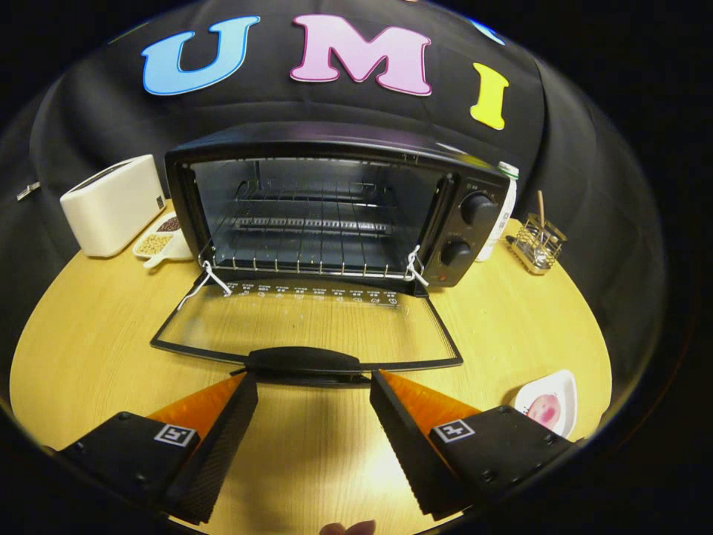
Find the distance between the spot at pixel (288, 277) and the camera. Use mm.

264 millimeters

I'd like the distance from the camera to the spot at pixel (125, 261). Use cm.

27.5 centimeters

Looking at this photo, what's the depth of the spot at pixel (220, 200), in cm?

25.9 centimeters

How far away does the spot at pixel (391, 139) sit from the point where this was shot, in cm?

22.4 centimeters

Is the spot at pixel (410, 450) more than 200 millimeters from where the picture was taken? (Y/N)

N

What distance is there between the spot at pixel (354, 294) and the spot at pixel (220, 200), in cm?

21.7 centimeters

